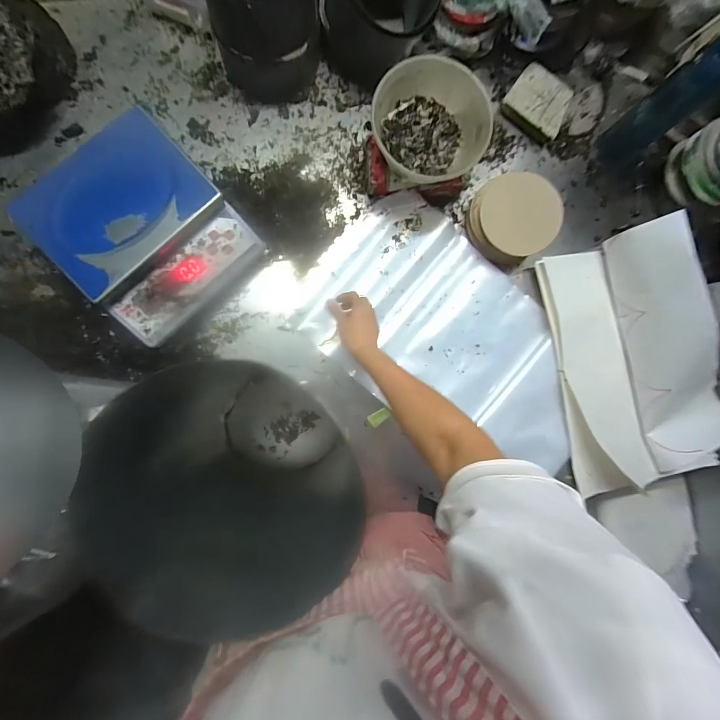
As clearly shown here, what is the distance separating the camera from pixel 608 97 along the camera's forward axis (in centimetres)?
82.3

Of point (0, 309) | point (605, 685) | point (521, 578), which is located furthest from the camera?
point (0, 309)

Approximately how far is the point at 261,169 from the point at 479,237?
1.479 ft

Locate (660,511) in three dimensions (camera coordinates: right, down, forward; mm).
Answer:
(846, 426, 1059)

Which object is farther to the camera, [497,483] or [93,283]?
[93,283]

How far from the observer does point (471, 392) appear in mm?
756

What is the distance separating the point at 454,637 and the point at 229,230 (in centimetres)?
66.1

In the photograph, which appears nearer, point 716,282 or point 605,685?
point 605,685

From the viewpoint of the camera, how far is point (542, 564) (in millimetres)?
225

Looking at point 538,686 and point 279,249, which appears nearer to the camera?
point 538,686

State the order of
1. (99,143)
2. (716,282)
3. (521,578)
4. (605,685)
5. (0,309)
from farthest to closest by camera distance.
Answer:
1. (716,282)
2. (0,309)
3. (99,143)
4. (521,578)
5. (605,685)

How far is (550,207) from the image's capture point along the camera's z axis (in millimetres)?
737

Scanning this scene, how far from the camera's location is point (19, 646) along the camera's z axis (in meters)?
0.50

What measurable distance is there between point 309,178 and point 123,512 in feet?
2.12

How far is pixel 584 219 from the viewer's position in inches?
31.21

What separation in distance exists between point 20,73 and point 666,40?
3.953 feet

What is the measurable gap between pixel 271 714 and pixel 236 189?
0.77 m

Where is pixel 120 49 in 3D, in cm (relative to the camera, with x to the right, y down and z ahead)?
(-46.0, -59.8, 72.2)

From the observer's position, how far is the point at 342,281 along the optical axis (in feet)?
2.45

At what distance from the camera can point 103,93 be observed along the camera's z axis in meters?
0.72

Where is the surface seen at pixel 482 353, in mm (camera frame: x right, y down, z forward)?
(248, -13, 760)

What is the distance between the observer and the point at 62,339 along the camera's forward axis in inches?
27.23

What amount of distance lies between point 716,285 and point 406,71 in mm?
782
